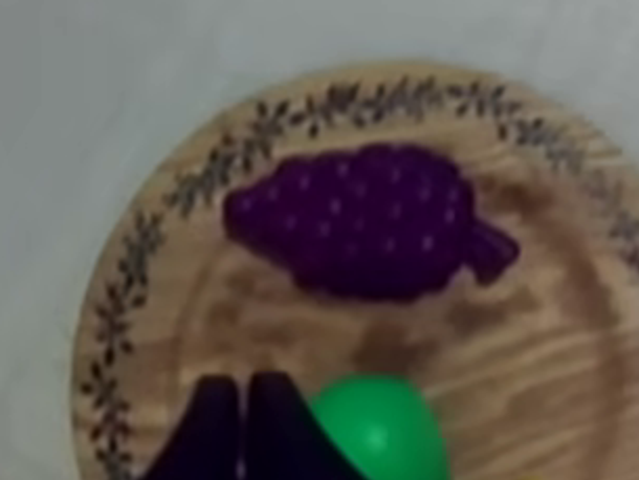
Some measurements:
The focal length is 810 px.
Query: Is distance camera to the surface at [596, 447] smaller than 190 mm?
Result: Nope.
Query: Is the surface at [241, 376] more than 900 mm from where the picture was taken?
Result: Nope.
Query: what depth is the wooden board seen at [573, 390] at
Use millimeters.
Result: Approximately 382 mm.
Query: Estimate the camera's range to the surface at [619, 124]. Use millimeters.
Result: Approximately 408 mm.
